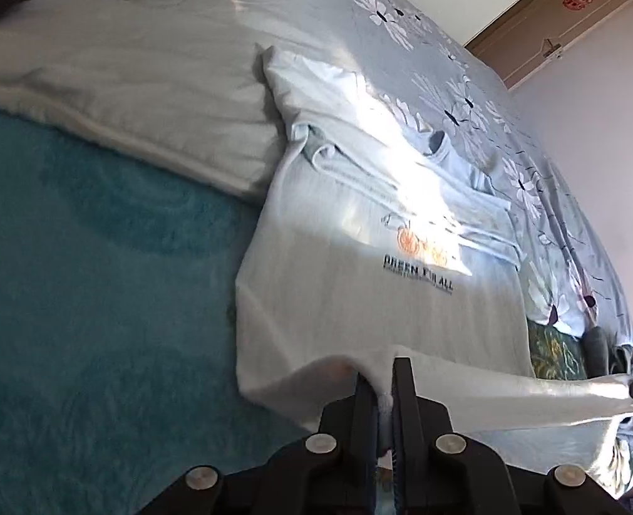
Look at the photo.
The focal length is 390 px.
The surface at (387, 60) from the surface at (523, 240), distance? I need it in cm. Digits only. 39.3
The surface at (200, 112) and the surface at (154, 247): distance? I need it in cm. Digits only. 11.3
In this picture, how far from the camera is the surface at (221, 76)? I need it in cm. Digits only. 30.2
Identify the one closer to the camera: the surface at (200, 112) or the surface at (387, 60). surface at (200, 112)
How far are the surface at (427, 303) and the surface at (375, 153) from each other? I need it in cm. Digits only. 15.0
What distance separates the surface at (375, 153) from the camera? I need it in cm. Digits only. 35.3
